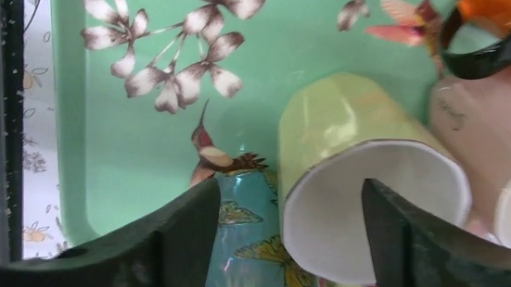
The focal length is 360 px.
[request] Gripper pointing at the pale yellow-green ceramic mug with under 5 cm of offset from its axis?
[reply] yep
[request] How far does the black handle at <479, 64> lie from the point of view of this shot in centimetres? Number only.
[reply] 16.9
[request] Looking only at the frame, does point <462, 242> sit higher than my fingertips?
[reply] nope
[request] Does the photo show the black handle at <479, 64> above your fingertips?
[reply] yep
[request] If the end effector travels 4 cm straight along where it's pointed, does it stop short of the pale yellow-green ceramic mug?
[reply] nope
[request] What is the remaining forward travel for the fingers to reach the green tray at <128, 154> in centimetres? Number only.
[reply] 8.0
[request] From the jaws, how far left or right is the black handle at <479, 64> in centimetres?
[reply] right: 9.0
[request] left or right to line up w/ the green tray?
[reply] left
